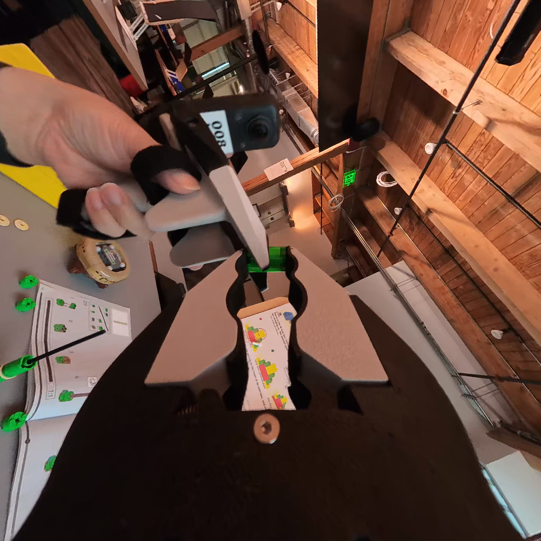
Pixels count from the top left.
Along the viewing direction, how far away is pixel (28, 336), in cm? 29.9 cm
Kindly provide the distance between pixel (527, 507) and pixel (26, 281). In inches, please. 201.8 in
